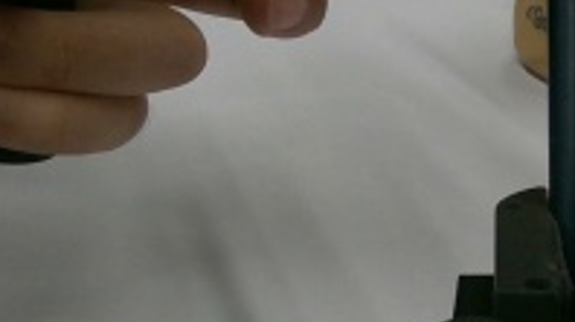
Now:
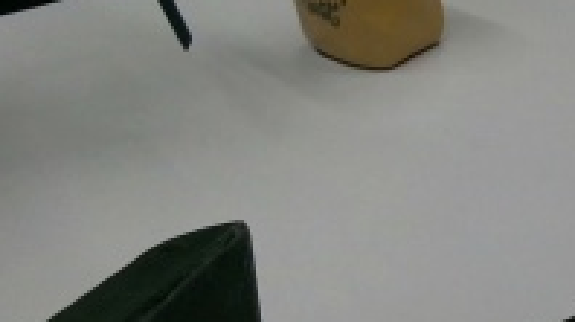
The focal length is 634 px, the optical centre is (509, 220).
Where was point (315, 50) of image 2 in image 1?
[526, 70]
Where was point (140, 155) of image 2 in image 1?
[339, 169]
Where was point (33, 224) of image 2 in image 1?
[225, 240]
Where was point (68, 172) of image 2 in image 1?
[261, 177]
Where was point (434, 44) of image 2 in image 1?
out of view
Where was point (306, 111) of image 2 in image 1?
[523, 145]
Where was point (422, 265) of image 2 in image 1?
out of view
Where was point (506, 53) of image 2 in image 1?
out of view
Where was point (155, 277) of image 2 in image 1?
on the gripper
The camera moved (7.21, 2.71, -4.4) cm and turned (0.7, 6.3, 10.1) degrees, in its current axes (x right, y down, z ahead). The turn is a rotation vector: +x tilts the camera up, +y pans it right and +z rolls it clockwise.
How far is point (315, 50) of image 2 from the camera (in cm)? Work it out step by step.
Match in image 1: (526, 70)
Lens distortion: small
Corrected for the turn = (526, 70) rotated by (-0.7, -6.3, -10.1) degrees = (431, 83)
Parallax in x = 431 - 315 = 116 px
Pixels from centre = 431 - 509 = -78 px
Depth = (focal length * move right - pixels from centre * move ahead) / parallax = (634 * 7.21 - (-78) * (-4.4)) / 116 = (4571.14 - 343.2) / 116 = 4227.94 / 116 = 36.4 cm
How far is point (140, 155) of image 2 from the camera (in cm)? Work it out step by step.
Match in image 1: (339, 169)
Lens distortion: small
Corrected for the turn = (339, 169) rotated by (-0.7, -6.3, -10.1) degrees = (256, 213)
Parallax in x = 256 - 140 = 116 px
Pixels from centre = 256 - 509 = -253 px
Depth = (focal length * move right - pixels from centre * move ahead) / parallax = (634 * 7.21 - (-253) * (-4.4)) / 116 = (4571.14 - 1113.2) / 116 = 3457.94 / 116 = 29.8 cm
